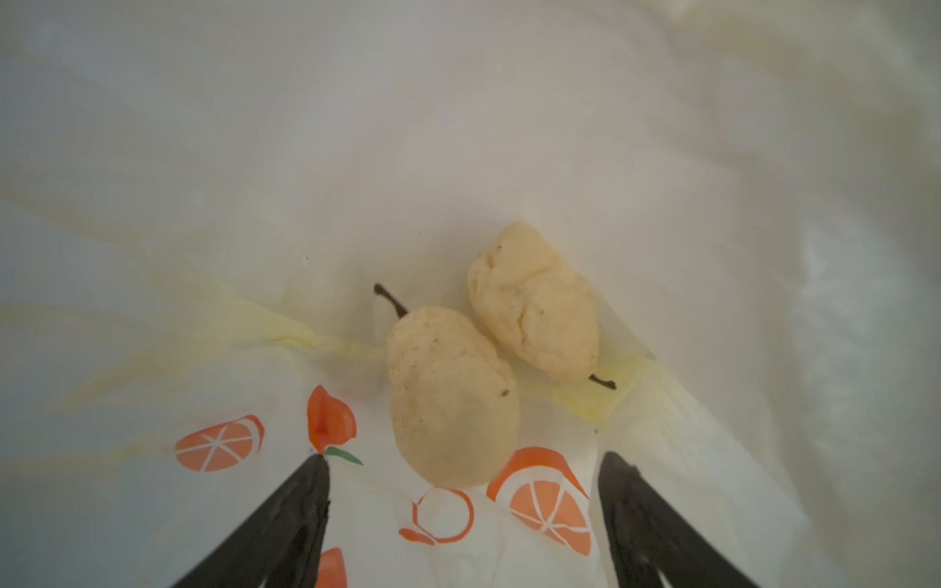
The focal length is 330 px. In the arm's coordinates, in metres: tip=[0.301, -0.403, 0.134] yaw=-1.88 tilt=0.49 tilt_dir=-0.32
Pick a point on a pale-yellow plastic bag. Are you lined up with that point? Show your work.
Pale-yellow plastic bag: at (714, 204)
Going straight down, the gripper lands at: (465, 407)
Offset right in the image ≈ 0.164 m
Offset up in the image ≈ 0.104 m
Image right, in the arm's axes = (cos(yaw), sin(yaw)) = (cos(-1.88), sin(-1.88)) = (-0.304, -0.953)
Image up, in the arm's axes = (-sin(yaw), cos(yaw)) = (0.953, -0.304)
Move = offset right × image right + offset up × image up = 0.164 × (-0.304, -0.953) + 0.104 × (0.953, -0.304) = (0.049, -0.188) m
Goal = tip + move = (0.301, -0.403) + (0.049, -0.188) = (0.350, -0.591) m
Distance to move = √(0.049² + (-0.188)²) = 0.194 m
Lined up (within 0.02 m)? 0.194 ≥ 0.02, so no
